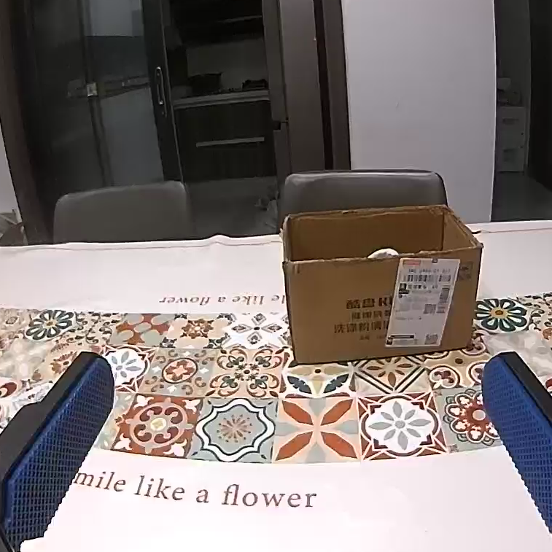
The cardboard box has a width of 22.9 centimeters.
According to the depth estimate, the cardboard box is 51.0 centimeters from the camera.
